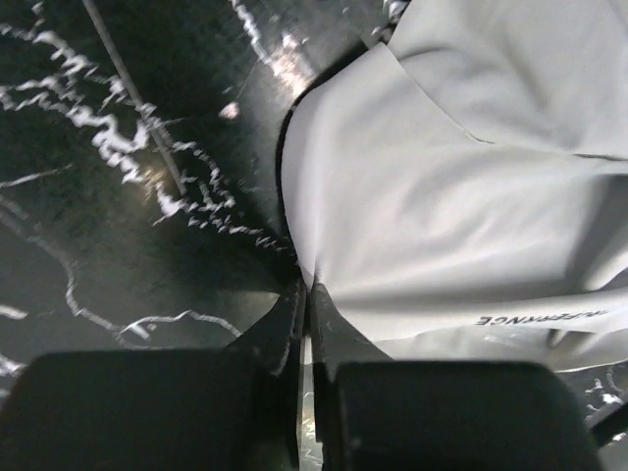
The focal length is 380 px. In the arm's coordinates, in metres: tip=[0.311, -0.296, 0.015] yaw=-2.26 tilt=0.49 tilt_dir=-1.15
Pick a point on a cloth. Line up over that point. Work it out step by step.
Cloth: at (454, 169)
Going straight down, the gripper lands at: (309, 286)
Offset right in the picture ~ 0.053 m
Offset up in the picture ~ 0.046 m
Picture right, in the arm's axes = (cos(yaw), sin(yaw)) = (cos(-2.26), sin(-2.26)) = (-0.636, -0.772)
Picture up, in the arm's axes = (-sin(yaw), cos(yaw)) = (0.772, -0.636)
Move = offset right * picture right + offset up * picture up = 0.053 * (-0.636, -0.772) + 0.046 * (0.772, -0.636) = (0.002, -0.070) m
Goal = tip + move = (0.311, -0.296) + (0.002, -0.070) = (0.313, -0.366) m
Length of the move = sqrt(0.002**2 + (-0.070)**2) = 0.070 m
Lined up to begin with (within 0.02 m)? 0.070 >= 0.02, so no
